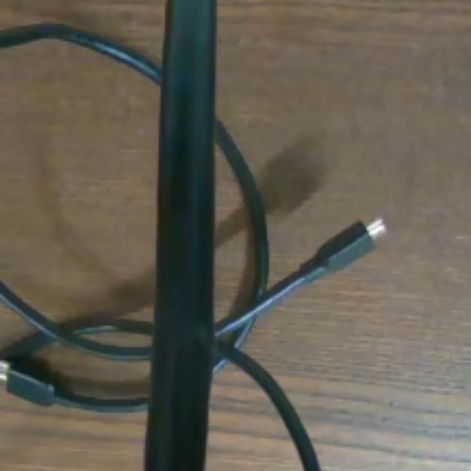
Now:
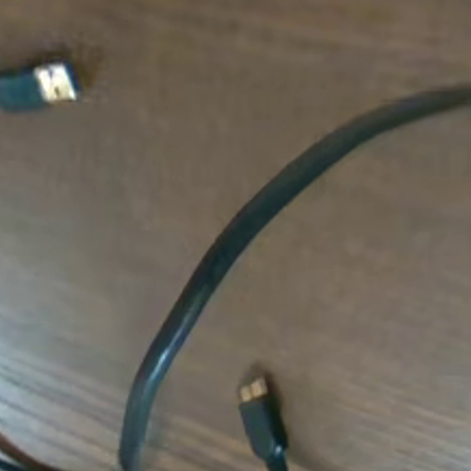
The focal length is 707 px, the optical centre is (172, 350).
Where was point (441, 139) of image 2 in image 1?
[304, 76]
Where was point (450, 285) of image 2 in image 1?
[339, 185]
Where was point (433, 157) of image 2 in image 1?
[301, 90]
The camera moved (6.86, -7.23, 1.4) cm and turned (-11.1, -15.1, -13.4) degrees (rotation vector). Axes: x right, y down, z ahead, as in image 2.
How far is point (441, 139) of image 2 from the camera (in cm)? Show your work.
Match in image 1: (304, 76)
Lens distortion: small
Corrected for the turn = (304, 76) rotated by (11.1, 15.1, 13.4) degrees = (632, -65)
Parallax in y = -65 - 139 = -204 px
Pixels from centre = -65 - 350 = -415 px
Depth = (focal length × move down - pixels from centre × move ahead) / parallax = (707 × (-7.23) - (-415) × 1.4) / (-204) = (-5111.61 - (-581)) / (-204) = -4530.61 / (-204) = 22.2 cm
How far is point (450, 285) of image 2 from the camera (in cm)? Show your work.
Match in image 1: (339, 185)
Lens distortion: small
Corrected for the turn = (339, 185) rotated by (11.1, 15.1, 13.4) degrees = (633, 80)
Parallax in y = 80 - 285 = -205 px
Pixels from centre = 80 - 350 = -270 px
Depth = (focal length × move down - pixels from centre × move ahead) / parallax = (707 × (-7.23) - (-270) × 1.4) / (-205) = (-5111.61 - (-378)) / (-205) = -4733.61 / (-205) = 23.1 cm
